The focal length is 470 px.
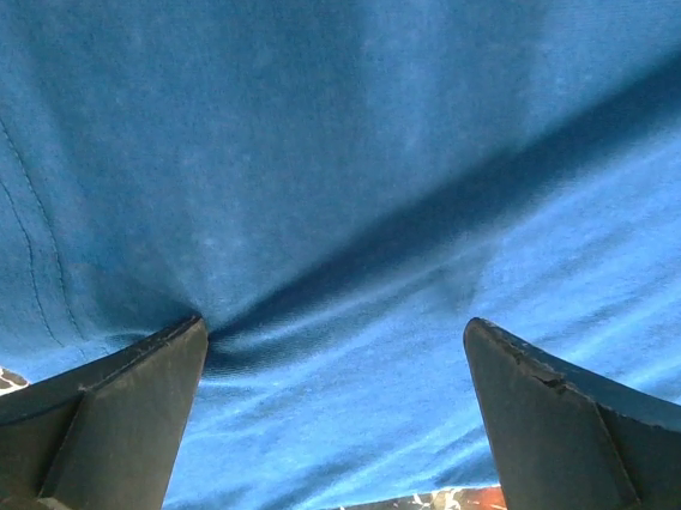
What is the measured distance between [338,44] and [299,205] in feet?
0.135

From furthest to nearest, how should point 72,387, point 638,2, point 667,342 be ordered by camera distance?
point 667,342, point 638,2, point 72,387

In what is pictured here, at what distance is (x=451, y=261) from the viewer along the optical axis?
14.2 centimetres

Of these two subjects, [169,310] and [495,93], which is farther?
[169,310]

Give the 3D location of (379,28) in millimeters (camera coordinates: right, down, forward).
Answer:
(8, -48, 101)

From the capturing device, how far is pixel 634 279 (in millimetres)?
156

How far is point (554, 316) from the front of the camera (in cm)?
16.3

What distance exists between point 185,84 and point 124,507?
0.092 meters

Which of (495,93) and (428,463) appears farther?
(428,463)

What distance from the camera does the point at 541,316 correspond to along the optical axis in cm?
16.2

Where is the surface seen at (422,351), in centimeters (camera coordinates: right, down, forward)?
(2.9, 3.5, 16.7)

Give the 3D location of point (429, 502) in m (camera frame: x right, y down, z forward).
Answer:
(0.052, 0.144, 0.266)

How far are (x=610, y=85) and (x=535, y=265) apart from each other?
0.179ft

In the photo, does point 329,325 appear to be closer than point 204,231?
No

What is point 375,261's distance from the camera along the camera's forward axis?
137mm

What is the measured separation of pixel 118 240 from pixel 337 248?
6.0cm

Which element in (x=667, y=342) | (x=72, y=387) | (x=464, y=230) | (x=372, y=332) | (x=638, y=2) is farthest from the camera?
(x=667, y=342)

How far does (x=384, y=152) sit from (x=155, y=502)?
4.12 inches

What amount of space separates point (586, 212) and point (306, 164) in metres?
0.083

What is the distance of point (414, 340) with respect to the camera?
0.162 m

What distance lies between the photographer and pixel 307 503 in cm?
22.5

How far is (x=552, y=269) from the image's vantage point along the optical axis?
0.147 meters

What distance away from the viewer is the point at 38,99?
0.328 ft
